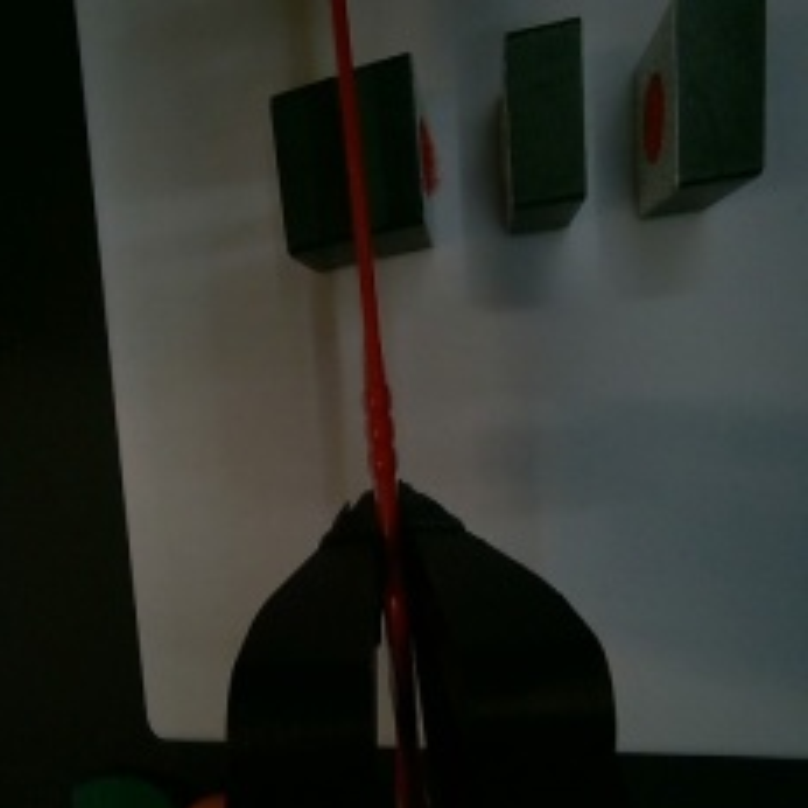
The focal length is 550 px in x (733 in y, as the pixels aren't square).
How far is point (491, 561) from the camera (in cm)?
9.5
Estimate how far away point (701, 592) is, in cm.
18.6
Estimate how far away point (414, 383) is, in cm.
20.2
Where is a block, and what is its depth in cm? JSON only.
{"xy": [701, 78], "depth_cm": 13.7}
